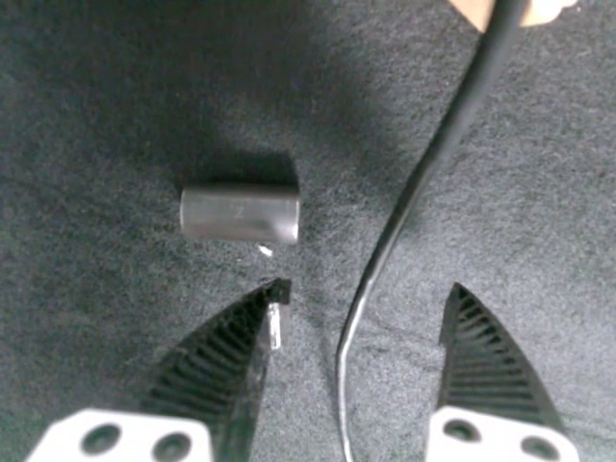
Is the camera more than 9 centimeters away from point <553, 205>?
yep
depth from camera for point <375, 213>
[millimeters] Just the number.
163
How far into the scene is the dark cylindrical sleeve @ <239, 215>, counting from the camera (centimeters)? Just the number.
15.4
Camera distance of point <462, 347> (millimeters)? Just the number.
100
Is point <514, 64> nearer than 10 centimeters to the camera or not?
nope
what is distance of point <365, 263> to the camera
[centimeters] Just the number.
17.0
